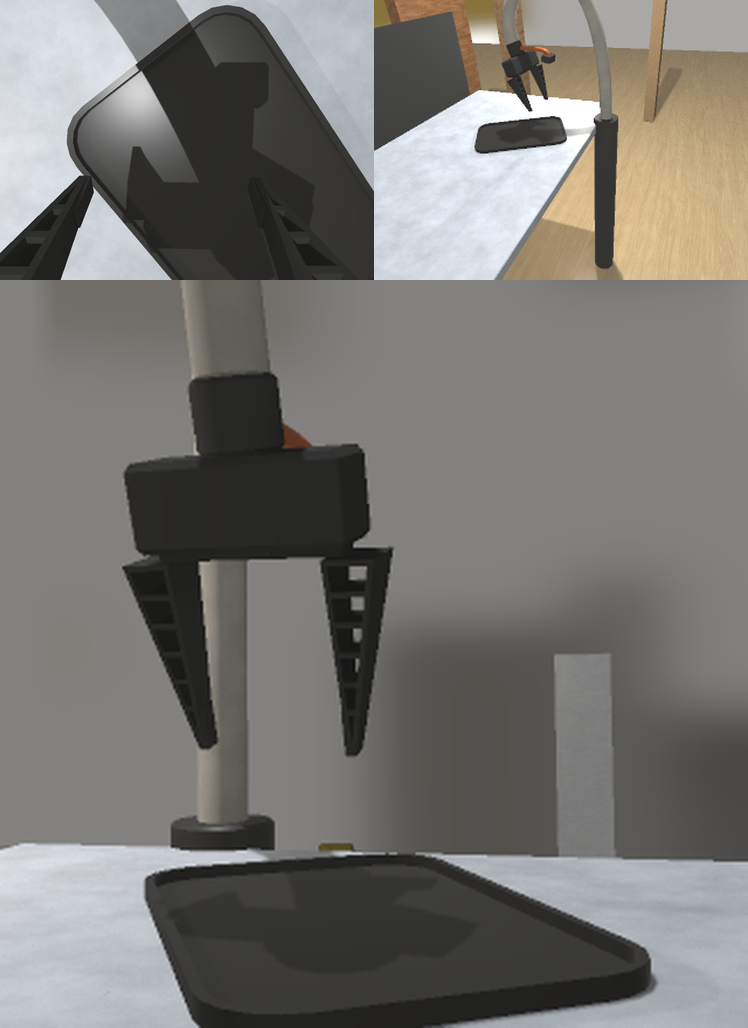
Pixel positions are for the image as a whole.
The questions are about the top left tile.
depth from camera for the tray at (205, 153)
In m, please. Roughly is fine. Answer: Approximately 0.26m.
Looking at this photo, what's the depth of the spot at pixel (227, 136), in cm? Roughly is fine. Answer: It's roughly 25cm from the lens.
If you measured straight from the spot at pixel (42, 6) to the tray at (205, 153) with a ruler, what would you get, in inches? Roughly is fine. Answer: approx 8in
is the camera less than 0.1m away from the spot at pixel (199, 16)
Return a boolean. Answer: false
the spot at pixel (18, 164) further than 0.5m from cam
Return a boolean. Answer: false
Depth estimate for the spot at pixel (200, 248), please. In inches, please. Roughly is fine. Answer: About 11in from the camera.
